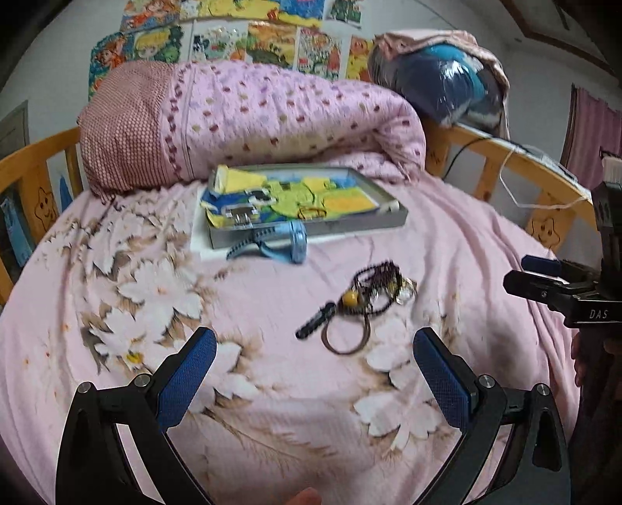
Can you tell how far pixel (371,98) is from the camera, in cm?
47.0 cm
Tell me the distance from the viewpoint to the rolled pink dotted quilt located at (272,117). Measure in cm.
44.2 cm
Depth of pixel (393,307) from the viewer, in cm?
27.0 cm
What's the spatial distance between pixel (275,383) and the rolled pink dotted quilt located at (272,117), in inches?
19.4 in
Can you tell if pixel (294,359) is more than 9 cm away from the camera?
yes
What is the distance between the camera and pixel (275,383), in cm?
18.0 cm
